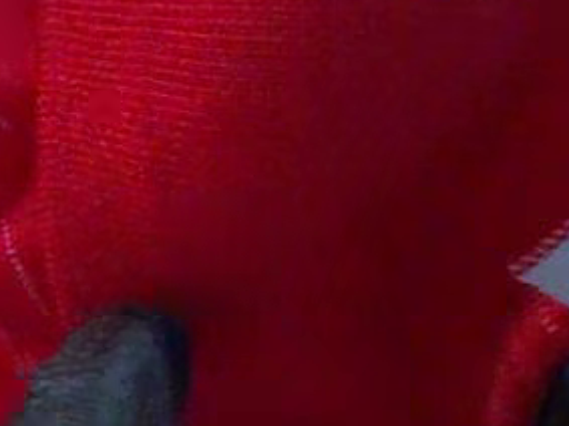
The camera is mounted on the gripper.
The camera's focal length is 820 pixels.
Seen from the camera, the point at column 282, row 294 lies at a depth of 0.098 m.
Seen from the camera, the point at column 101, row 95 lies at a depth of 0.091 m.
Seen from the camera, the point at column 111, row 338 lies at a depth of 0.082 m.
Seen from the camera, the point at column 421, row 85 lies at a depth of 0.085 m.
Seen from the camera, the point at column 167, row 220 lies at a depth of 0.094 m.
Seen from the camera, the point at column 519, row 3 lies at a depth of 0.080 m.
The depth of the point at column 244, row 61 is 0.086 m.
